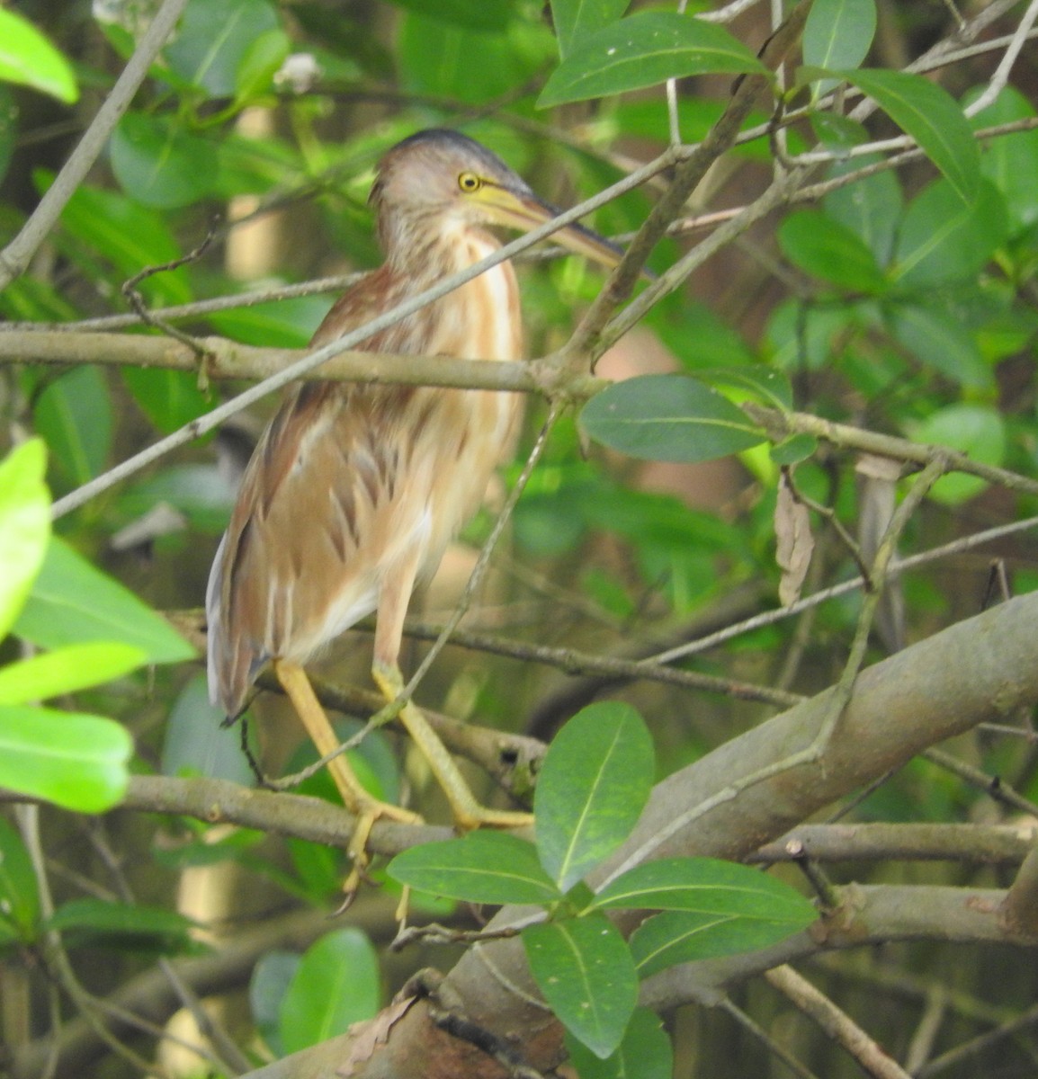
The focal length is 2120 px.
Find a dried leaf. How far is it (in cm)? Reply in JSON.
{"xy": [791, 541], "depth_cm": 67.8}
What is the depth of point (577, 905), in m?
0.603
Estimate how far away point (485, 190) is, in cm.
93.5
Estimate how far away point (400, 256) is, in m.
0.947
